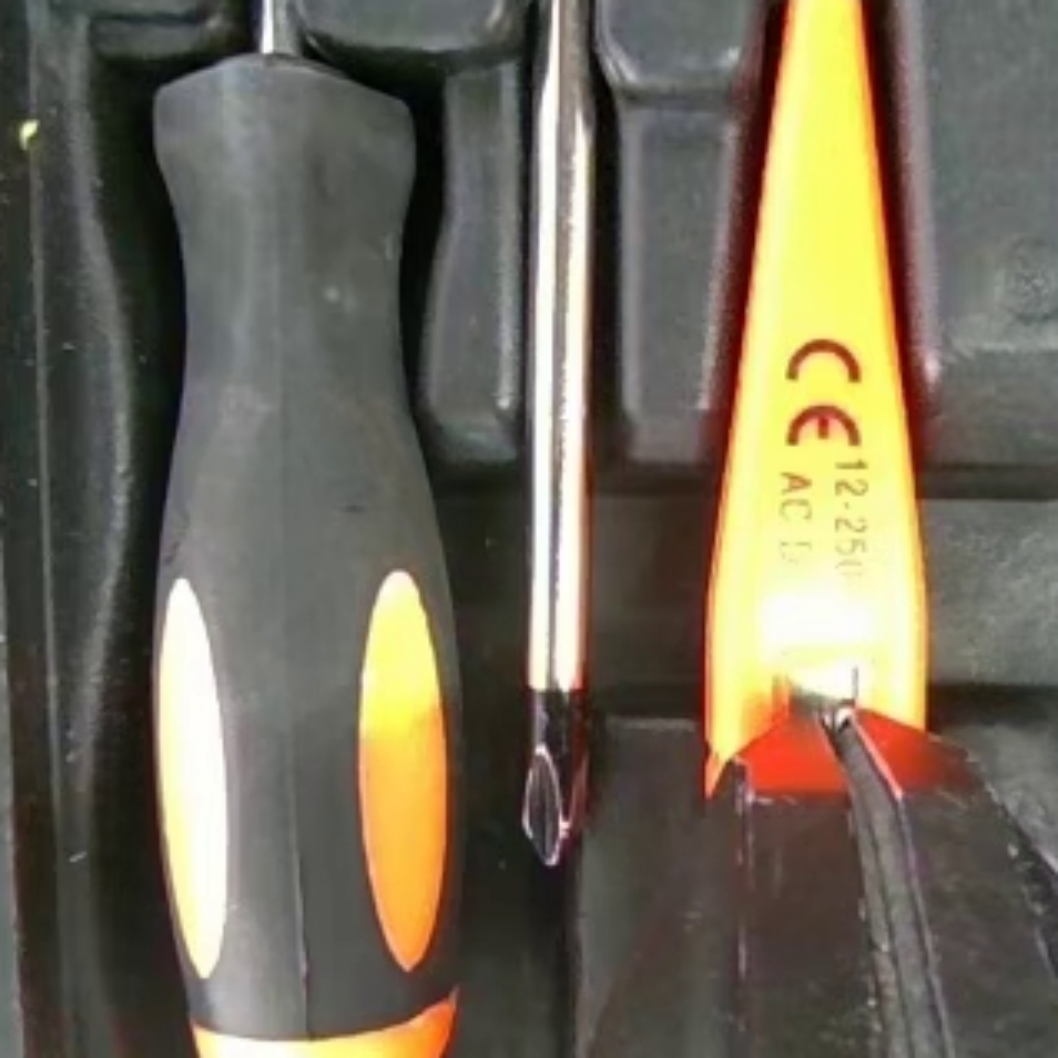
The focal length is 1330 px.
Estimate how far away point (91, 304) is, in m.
0.099
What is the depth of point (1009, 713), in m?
0.112
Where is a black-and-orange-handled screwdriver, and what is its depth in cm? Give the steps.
Position in the image: (311, 760)
Opposite edges: (168, 507), (434, 507)
Size in pixels = 434 - 168 = 266 px
Real size ≈ 1.9 cm
Depth = focal length * real size / size in pixels = 1330 * 1.9 / 266 = 9.5 cm
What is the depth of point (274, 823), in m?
0.096
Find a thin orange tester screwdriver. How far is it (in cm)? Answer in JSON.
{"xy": [820, 593], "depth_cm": 9.9}
